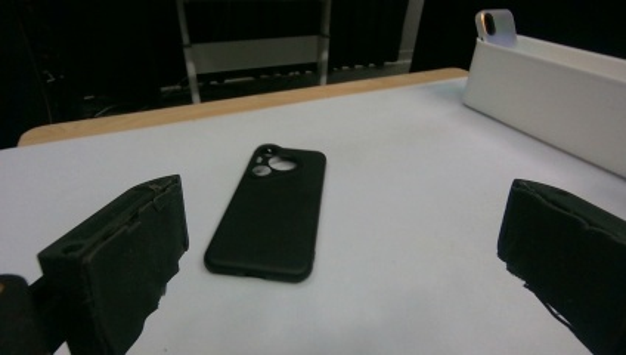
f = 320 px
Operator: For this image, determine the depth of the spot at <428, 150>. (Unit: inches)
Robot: Looks like 15.0 inches.
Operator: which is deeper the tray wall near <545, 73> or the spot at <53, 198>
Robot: The tray wall near <545, 73>.
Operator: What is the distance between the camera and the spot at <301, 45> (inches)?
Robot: It's 71.4 inches away.
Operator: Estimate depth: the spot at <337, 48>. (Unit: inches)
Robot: That's 95.8 inches.
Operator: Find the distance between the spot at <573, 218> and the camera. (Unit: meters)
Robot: Estimated at 0.068 meters.
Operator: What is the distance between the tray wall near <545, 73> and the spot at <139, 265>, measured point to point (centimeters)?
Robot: That's roughly 46.5 centimeters.
